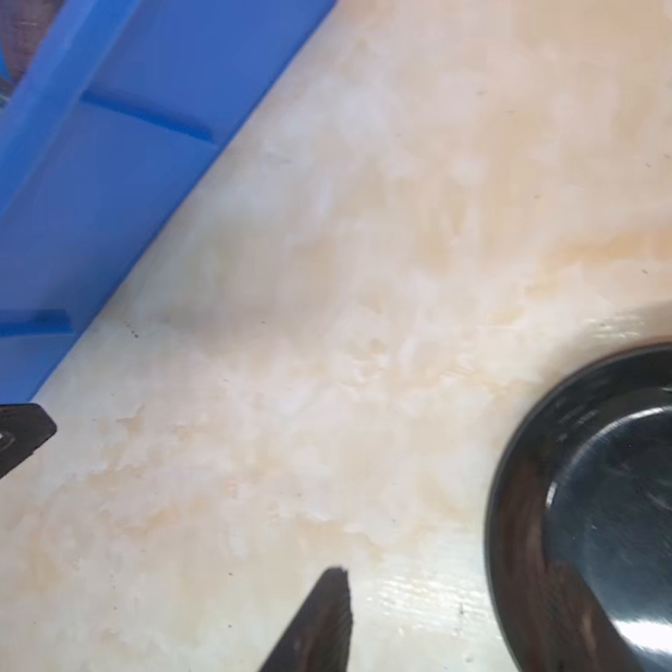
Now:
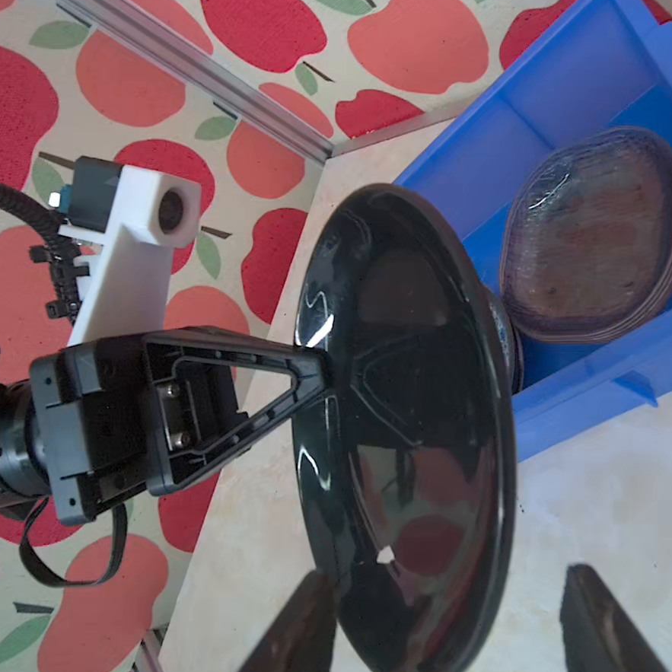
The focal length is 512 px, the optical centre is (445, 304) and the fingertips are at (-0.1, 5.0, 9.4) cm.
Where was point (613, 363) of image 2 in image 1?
[56, 62]
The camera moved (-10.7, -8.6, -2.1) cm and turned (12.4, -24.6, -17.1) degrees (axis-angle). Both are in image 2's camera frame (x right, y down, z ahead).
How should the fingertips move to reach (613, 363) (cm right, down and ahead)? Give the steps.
Match in image 1: (56, 62)
Lens distortion: small
Without the rotation = (56, 62) rotated by (-12.4, 24.6, 17.1) degrees = (394, 163)
Disparity in x = 394 - 613 = -219 px
Pixels from centre = 394 - 445 = -51 px
Depth = (focal length * move right - pixels from centre * move ahead) / disparity = (512 * (-10.7) - (-51) * (-2.1)) / (-219) = (-5478.4 - 107.1) / (-219) = -5585.5 / (-219) = 25.5 cm
Right of the camera ~ 8.3 cm
Down from the camera ~ 2.8 cm
Offset = (right, down, depth) - fingertips = (8.3, 2.8, 25.5) - (-0.1, 5.0, 9.4) = (8.4, -2.2, 16.1) cm
Would closing now pinch that exact spot? no
